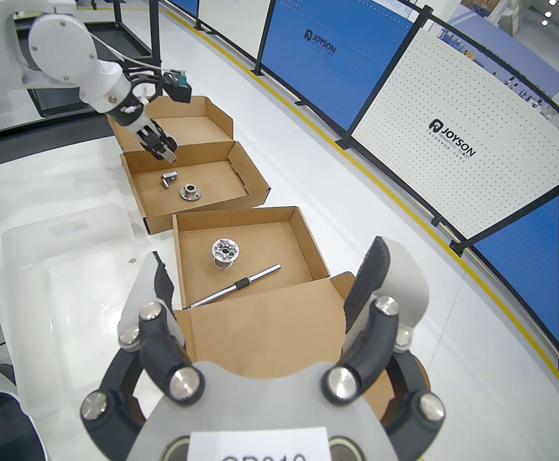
farther from viewpoint the bracket vs the hub	bracket
the hub grasp width (cm)	5.4
the rod depth (from camera) (cm)	45.3
